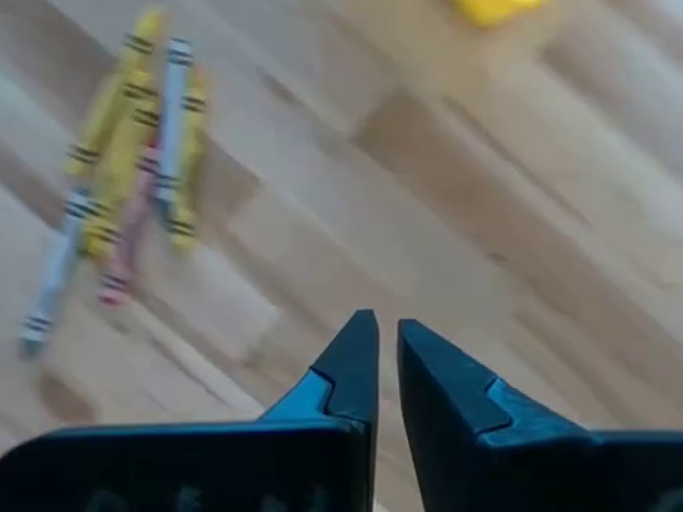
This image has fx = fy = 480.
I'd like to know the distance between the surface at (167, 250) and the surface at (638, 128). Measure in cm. 24.6 centimeters.
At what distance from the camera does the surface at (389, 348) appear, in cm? 10.6 centimeters.
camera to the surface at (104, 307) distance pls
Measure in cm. 24.5 centimeters.
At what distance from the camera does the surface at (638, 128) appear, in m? 0.234 meters.
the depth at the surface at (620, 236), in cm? 23.6 centimeters.
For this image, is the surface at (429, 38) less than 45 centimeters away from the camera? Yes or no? Yes.
